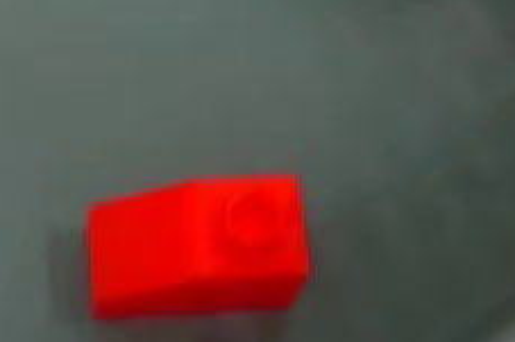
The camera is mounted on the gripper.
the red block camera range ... 0.197 m
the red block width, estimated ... 0.033 m
